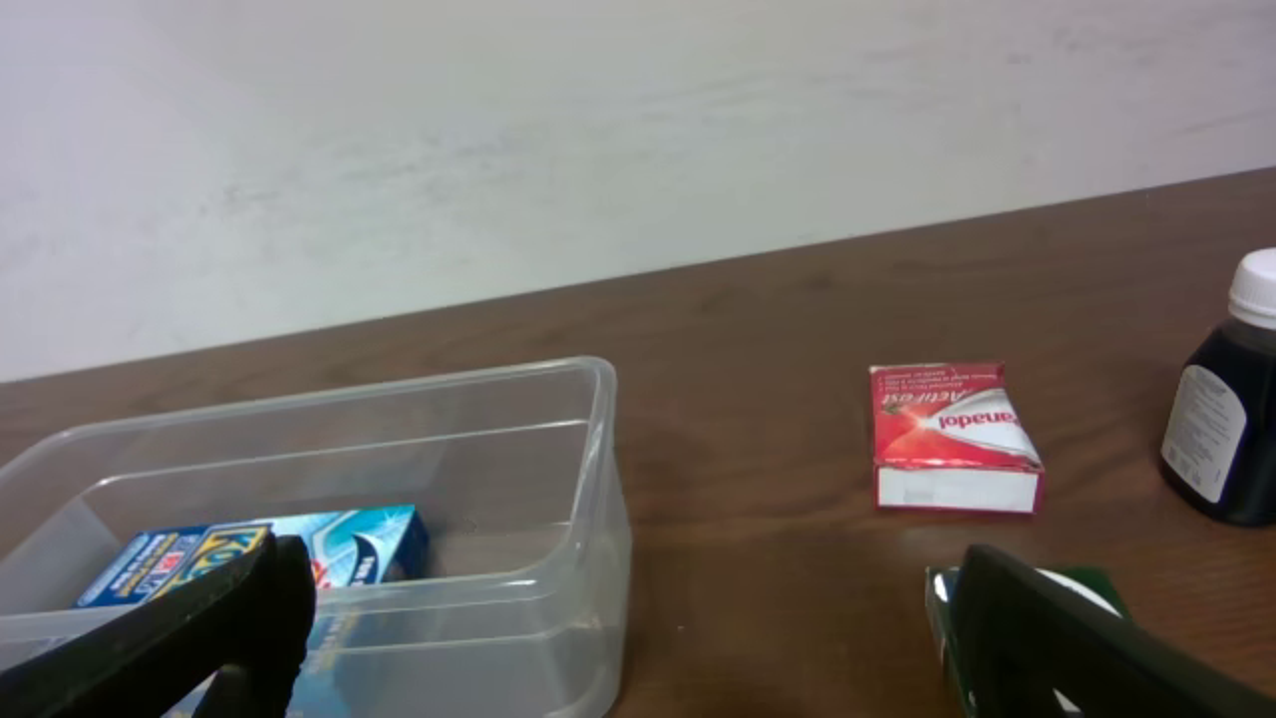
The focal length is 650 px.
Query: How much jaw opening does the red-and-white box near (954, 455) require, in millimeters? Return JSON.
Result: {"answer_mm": 67}
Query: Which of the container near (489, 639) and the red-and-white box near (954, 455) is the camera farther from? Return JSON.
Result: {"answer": "red-and-white box"}
